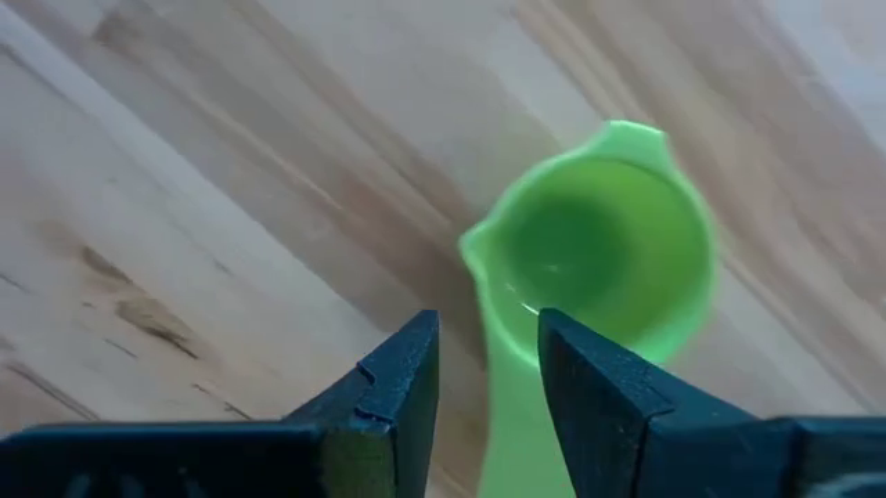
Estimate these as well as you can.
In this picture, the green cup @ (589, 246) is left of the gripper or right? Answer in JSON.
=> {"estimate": "right"}
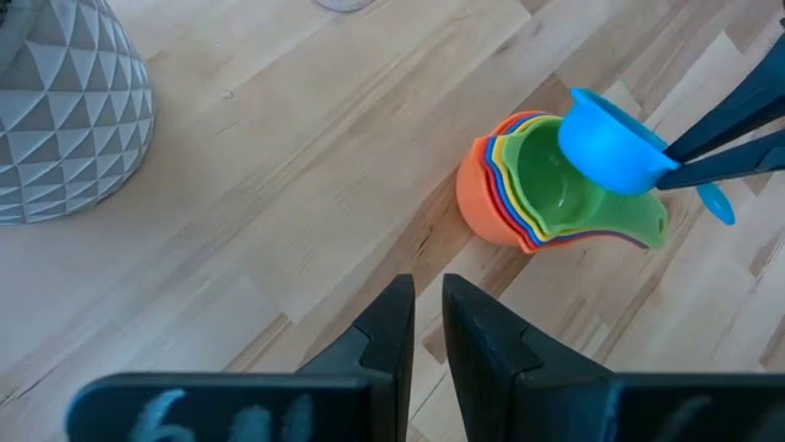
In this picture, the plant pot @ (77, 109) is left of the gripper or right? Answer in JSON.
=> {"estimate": "left"}
